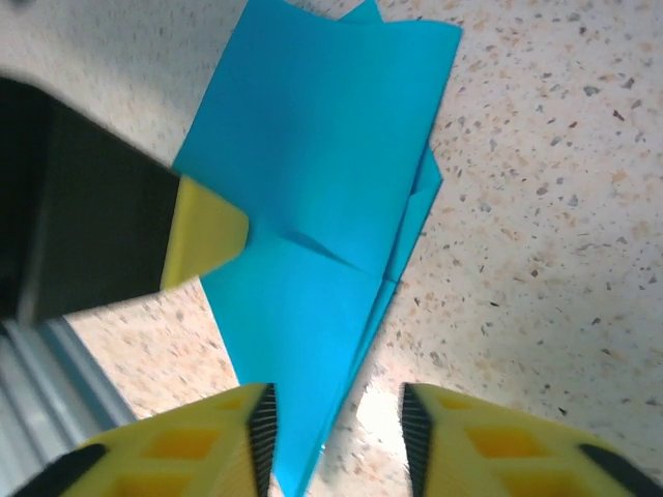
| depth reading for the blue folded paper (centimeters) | 17.5 |
